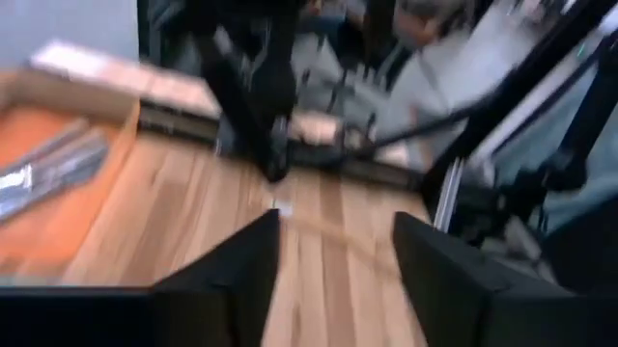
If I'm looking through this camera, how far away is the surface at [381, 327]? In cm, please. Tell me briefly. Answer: Approximately 43.0 centimetres.
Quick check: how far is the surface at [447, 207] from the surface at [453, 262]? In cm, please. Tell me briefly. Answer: 56.9 centimetres
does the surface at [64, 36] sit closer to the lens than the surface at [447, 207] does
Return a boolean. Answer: False
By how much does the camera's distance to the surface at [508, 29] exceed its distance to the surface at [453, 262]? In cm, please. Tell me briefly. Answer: About 484.0 centimetres further away.
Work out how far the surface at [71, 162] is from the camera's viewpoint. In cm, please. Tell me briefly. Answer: I'd say 43.7 centimetres.
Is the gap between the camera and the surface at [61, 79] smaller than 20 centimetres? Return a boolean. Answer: False
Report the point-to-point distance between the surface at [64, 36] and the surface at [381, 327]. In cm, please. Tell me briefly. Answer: Just about 249.6 centimetres.
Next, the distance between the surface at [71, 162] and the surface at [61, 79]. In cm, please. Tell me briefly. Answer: Around 14.4 centimetres, point to point.
